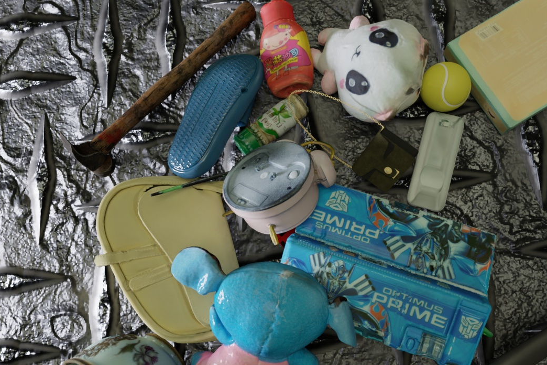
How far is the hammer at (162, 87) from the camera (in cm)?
67.2
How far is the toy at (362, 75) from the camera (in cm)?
64.9
